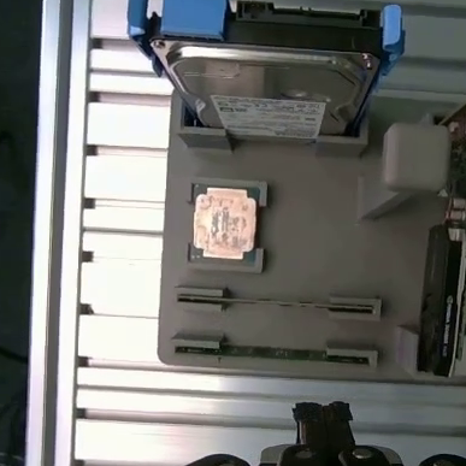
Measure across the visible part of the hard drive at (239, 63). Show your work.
Physical span ≈ 11.0 cm
Edges: (146, 55), (381, 77)
Span in pixels = sqrt((381 - 146)^2 + (77 - 55)^2) = 236 px
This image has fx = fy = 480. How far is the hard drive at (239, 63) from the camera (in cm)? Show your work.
Distance = focal length * physical span / span in pixels = 480 * 11.0 / 236 = 22.4 cm
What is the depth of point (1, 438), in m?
1.197
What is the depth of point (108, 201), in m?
0.358
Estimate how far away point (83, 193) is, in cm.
35.8
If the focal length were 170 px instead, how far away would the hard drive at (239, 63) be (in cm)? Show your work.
Distance = focal length * physical span / span in pixels = 170 * 11.0 / 236 = 7.9 cm
